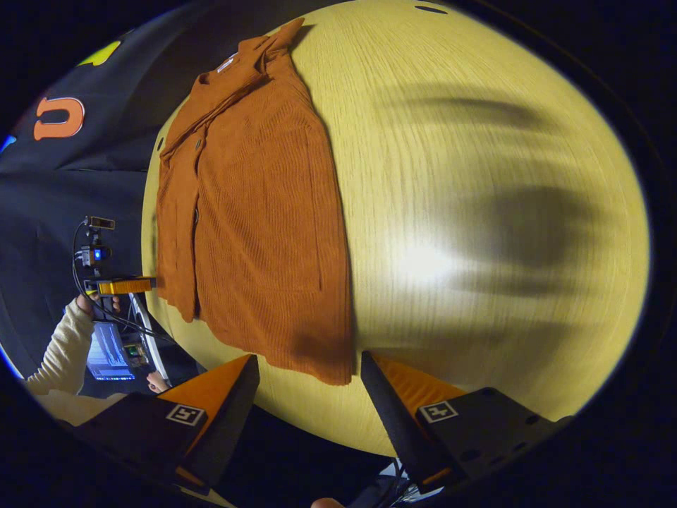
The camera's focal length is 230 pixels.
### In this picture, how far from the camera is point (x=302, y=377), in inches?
That's 6.6 in.

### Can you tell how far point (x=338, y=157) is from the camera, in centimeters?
About 14.3 cm.

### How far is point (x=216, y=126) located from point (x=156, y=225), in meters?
Best guess: 0.345 m.

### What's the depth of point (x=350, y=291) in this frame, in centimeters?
Somewhere near 14.0 cm.

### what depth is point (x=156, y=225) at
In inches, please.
Maybe 16.1 in.

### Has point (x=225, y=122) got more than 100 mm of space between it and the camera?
yes

